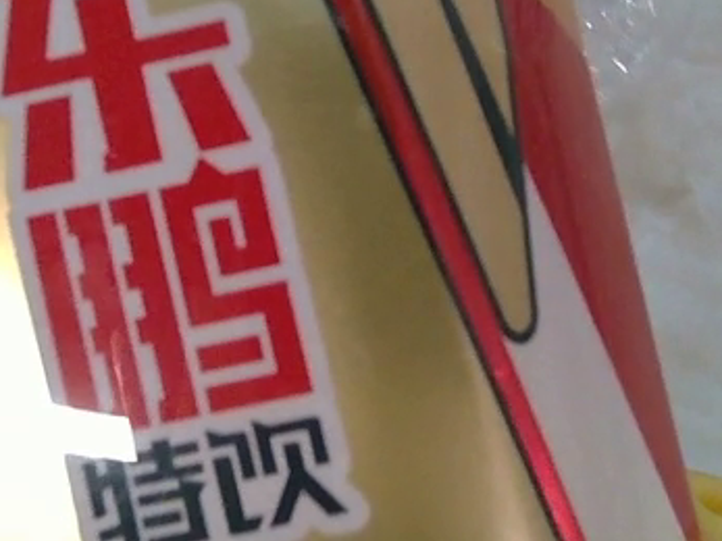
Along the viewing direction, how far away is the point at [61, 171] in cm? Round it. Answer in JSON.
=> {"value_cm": 6}
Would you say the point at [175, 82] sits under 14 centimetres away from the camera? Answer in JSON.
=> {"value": true}
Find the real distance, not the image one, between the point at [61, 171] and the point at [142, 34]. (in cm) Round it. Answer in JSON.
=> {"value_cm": 1}
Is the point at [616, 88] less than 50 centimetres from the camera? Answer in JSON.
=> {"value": true}
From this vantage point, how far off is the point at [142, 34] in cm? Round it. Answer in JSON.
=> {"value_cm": 6}
